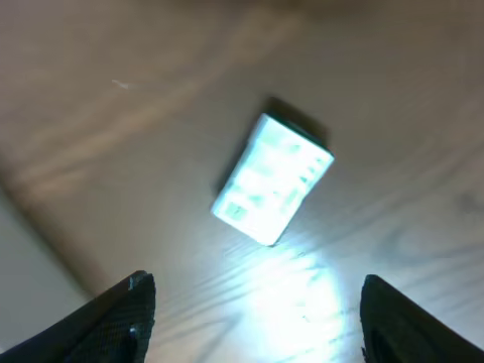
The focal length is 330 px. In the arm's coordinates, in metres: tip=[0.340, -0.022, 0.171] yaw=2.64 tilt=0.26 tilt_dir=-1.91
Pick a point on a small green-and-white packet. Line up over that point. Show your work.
Small green-and-white packet: at (273, 179)
Where the gripper would land: (263, 190)
Gap right in the picture ≈ 0.007 m
Gap up in the picture ≈ 0.008 m
Picture right, in the arm's axes = (cos(yaw), sin(yaw)) = (cos(2.64), sin(2.64)) = (-0.877, 0.481)
Picture up, in the arm's axes = (-sin(yaw), cos(yaw)) = (-0.481, -0.877)
Move = gap right · picture right + gap up · picture up = 0.007 · (-0.877, 0.481) + 0.008 · (-0.481, -0.877) = (-0.010, -0.004) m
New position = tip + move = (0.340, -0.022) + (-0.010, -0.004) = (0.330, -0.026) m
Distance to move = √((-0.010)² + (-0.004)²) = 0.011 m
Lined up to begin with (within 0.02 m)? 0.011 < 0.02, so yes
